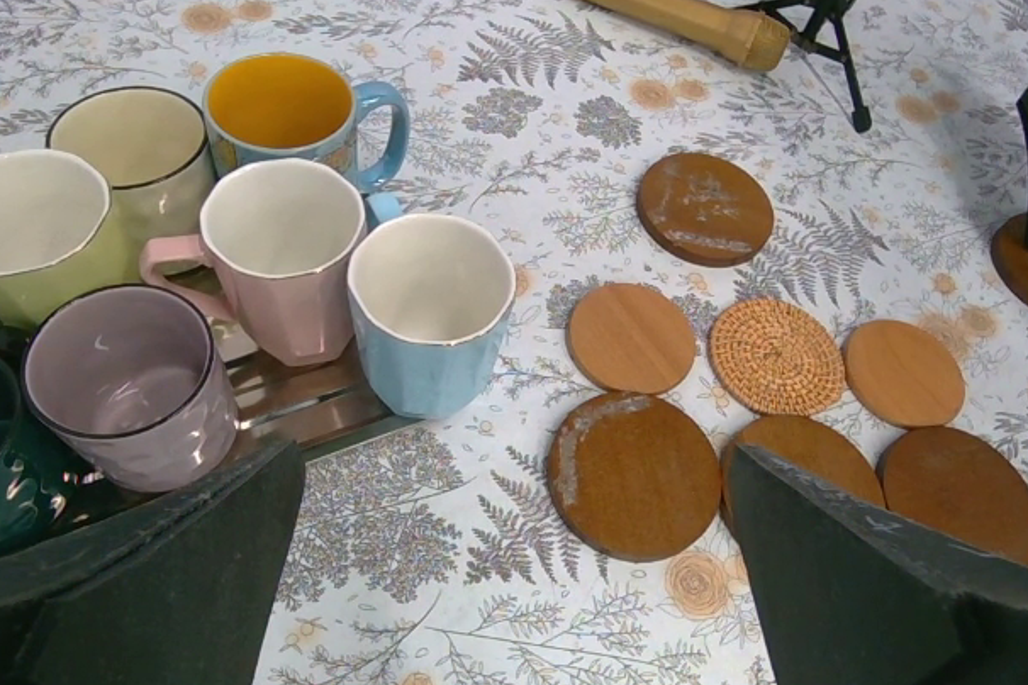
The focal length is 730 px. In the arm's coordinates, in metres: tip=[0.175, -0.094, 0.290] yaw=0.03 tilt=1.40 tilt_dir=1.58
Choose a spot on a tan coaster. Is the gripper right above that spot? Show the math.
Tan coaster: at (633, 472)
Going straight down, the gripper lands at: (447, 666)
Error right in the picture ≈ 0.108 m
Error up in the picture ≈ 0.114 m
Picture right, in the arm's axes = (cos(yaw), sin(yaw)) = (cos(0.03), sin(0.03)) = (1.000, 0.030)
Picture up, in the arm's axes = (-sin(yaw), cos(yaw)) = (-0.030, 1.000)
Move = error right · picture right + error up · picture up = 0.108 · (1.000, 0.030) + 0.114 · (-0.030, 1.000) = (0.105, 0.117) m
New position = tip + move = (0.175, -0.094) + (0.105, 0.117) = (0.280, 0.023) m
Length of the move = √(0.105² + 0.117²) = 0.157 m
Lined up (within 0.02 m)? 0.157 ≥ 0.02, so no
